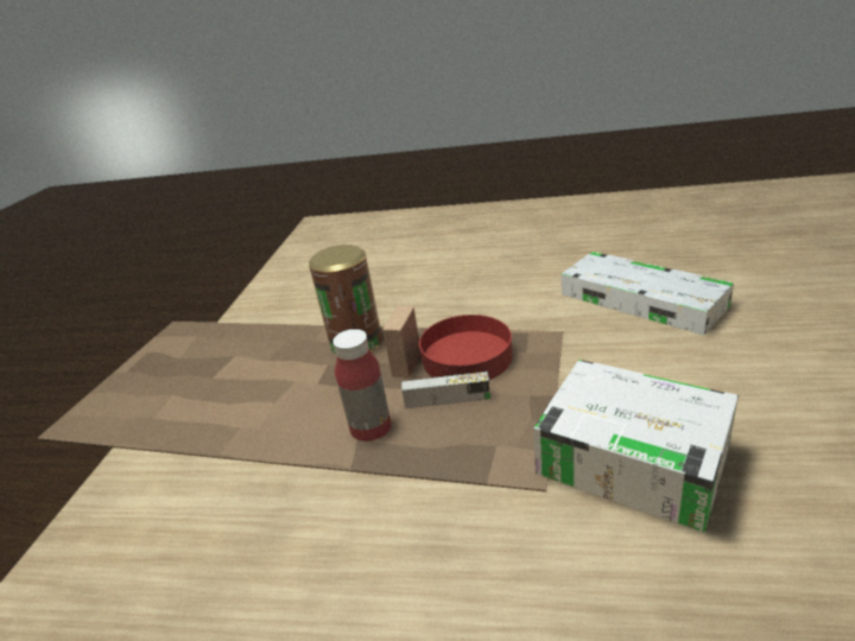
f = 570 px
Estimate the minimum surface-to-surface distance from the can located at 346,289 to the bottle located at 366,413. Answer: 10.7 cm
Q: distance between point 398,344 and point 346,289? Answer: 8.8 cm
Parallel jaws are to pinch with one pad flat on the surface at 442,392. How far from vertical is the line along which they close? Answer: 90°
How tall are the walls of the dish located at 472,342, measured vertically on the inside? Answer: 2.4 cm
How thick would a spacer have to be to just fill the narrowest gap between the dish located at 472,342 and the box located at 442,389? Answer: 1.4 cm
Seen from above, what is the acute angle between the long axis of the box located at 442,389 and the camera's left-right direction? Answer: 1°
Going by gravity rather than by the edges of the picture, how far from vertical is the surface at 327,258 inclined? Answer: 90°
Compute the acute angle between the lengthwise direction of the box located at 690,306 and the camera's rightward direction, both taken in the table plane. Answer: 44°
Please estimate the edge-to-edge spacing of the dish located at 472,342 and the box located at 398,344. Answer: 0.4 cm
